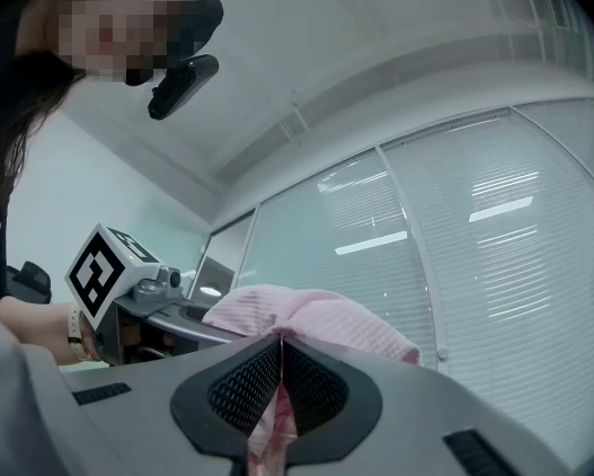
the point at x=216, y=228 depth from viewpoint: 180.6 cm
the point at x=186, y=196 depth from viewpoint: 187.2 cm
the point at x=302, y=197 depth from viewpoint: 116.3 cm
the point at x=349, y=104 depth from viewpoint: 163.5 cm
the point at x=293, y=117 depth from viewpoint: 168.7 cm
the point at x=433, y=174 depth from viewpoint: 69.5 cm
